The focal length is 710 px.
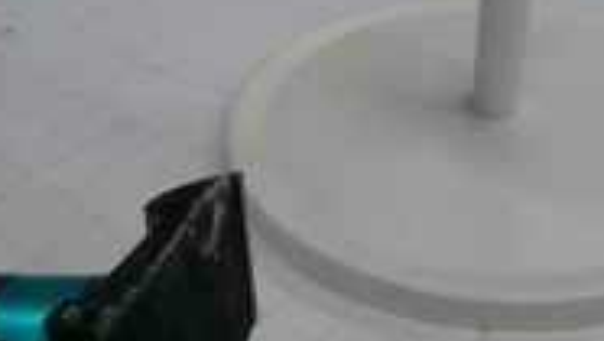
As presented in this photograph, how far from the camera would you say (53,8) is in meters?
0.40

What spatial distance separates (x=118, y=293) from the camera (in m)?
0.07

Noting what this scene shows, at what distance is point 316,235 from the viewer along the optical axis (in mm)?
222

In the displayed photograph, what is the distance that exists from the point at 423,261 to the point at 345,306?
2.7 cm

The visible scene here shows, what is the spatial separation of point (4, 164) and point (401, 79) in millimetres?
156

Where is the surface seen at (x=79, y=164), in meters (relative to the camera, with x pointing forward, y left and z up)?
(0.286, 0.081, 0.002)

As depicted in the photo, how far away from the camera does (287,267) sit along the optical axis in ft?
0.75

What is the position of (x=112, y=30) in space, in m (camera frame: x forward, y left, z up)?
(0.378, 0.092, 0.069)

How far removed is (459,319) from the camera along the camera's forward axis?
0.20 metres

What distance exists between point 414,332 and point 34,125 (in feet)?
0.62

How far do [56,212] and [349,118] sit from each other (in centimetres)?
10.8

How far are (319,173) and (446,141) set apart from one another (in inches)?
1.91

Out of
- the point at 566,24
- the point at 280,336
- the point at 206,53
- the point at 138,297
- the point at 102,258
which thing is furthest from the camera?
the point at 206,53

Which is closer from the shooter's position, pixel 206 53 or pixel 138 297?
pixel 138 297

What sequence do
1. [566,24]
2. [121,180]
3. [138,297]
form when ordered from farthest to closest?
[566,24] > [121,180] > [138,297]

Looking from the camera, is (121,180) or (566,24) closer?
(121,180)

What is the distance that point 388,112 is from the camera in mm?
276

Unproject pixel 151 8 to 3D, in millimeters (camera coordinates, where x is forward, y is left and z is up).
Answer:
(396, 77, 86)

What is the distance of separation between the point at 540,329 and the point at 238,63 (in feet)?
0.65

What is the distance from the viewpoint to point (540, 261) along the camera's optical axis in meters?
0.20

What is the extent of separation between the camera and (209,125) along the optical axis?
300 mm

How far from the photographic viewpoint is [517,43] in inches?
9.70

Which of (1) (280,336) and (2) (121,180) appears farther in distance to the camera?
(2) (121,180)
